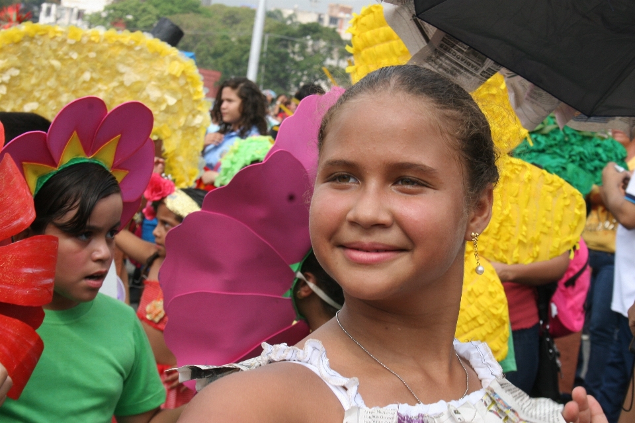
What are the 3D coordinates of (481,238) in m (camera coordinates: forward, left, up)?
(2.49, -0.64, -0.11)

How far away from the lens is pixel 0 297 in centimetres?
132

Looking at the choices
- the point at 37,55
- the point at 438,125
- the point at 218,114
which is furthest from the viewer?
the point at 218,114

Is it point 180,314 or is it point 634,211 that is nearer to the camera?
point 180,314

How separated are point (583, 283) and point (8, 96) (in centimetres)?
308

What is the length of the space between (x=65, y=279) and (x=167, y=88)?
1.91m

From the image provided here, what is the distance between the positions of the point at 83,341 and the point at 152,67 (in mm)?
1938

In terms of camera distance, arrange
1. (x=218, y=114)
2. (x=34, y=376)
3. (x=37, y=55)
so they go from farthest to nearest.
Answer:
1. (x=218, y=114)
2. (x=37, y=55)
3. (x=34, y=376)

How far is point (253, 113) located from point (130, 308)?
353cm

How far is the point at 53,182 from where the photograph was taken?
170 cm

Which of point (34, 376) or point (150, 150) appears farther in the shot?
point (150, 150)

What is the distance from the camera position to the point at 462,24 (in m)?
1.68

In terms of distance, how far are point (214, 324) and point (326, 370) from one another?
2.58 ft

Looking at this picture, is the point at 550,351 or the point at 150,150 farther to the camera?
the point at 550,351

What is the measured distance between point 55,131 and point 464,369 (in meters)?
1.18

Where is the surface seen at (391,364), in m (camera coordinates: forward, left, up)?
(1.24, -0.14, -0.30)

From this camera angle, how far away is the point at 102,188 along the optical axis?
1.76 m

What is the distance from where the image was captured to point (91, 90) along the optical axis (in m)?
3.12

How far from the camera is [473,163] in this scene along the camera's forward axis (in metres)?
1.30

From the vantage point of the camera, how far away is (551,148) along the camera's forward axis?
3.27 meters

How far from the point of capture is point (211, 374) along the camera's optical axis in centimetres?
121

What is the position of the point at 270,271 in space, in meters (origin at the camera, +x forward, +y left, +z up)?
(1.86, 0.14, -0.17)

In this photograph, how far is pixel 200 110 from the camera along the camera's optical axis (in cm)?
363
